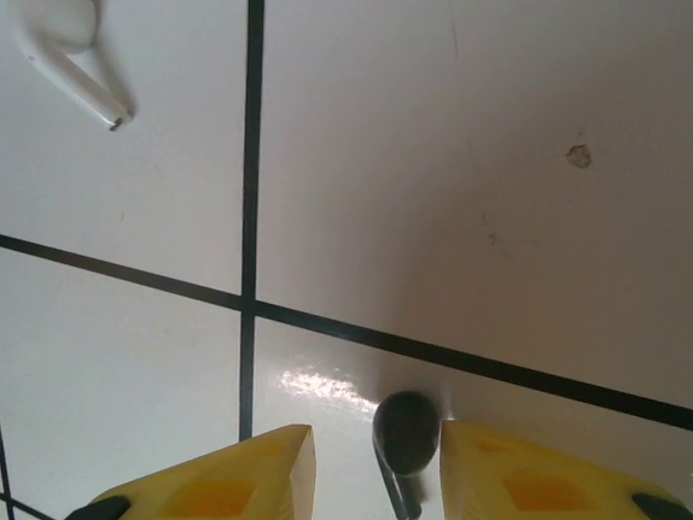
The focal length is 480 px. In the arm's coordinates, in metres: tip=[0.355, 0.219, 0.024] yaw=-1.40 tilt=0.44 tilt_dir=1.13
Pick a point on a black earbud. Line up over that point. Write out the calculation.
Black earbud: at (406, 438)
Spot straight below the gripper: (380, 443)
Error right in the image ≈ 0.005 m
Error up in the image ≈ 0.000 m
Image right, in the arm's axes = (cos(yaw), sin(yaw)) = (cos(-1.40), sin(-1.40)) = (0.170, -0.985)
Image up, in the arm's axes = (-sin(yaw), cos(yaw)) = (0.985, 0.170)
Move = error right · image right + error up · image up = 0.005 · (0.170, -0.985) + 0.000 · (0.985, 0.170) = (0.001, -0.005) m
New position = tip + move = (0.355, 0.219) + (0.001, -0.005) = (0.356, 0.214) m
Distance to move = √(0.001² + (-0.005)²) = 0.005 m
Lined up before moving (within 0.02 m)? 0.005 < 0.02, so yes
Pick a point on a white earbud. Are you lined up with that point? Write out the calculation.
White earbud: at (65, 31)
Spot straight below the gripper: (380, 443)
Error right in the image ≈ -0.070 m
Error up in the image ≈ 0.083 m
Image right, in the arm's axes = (cos(yaw), sin(yaw)) = (cos(-1.40), sin(-1.40)) = (0.170, -0.985)
Image up, in the arm's axes = (-sin(yaw), cos(yaw)) = (0.985, 0.170)
Move = error right · image right + error up · image up = -0.070 · (0.170, -0.985) + 0.083 · (0.985, 0.170) = (0.070, 0.083) m
New position = tip + move = (0.355, 0.219) + (0.070, 0.083) = (0.425, 0.302) m
Distance to move = √(0.070² + 0.083²) = 0.109 m
Lined up (within 0.02 m)? 0.109 ≥ 0.02, so no
